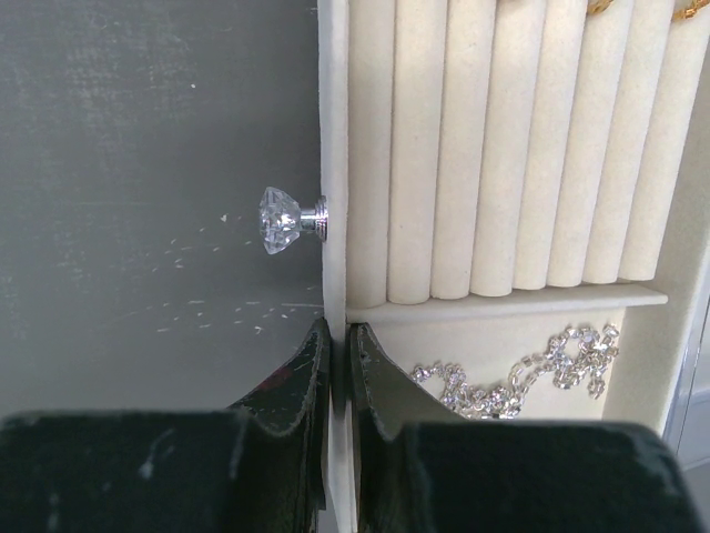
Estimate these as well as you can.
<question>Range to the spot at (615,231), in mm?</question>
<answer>~186 mm</answer>
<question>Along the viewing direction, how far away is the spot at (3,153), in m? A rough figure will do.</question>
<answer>~0.16 m</answer>
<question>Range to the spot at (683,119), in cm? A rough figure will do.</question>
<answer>~17 cm</answer>
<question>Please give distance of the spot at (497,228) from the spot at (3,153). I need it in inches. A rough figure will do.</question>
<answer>~7 in</answer>
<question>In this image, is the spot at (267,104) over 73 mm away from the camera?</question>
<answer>Yes</answer>
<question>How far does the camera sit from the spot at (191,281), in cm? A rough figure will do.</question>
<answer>~19 cm</answer>
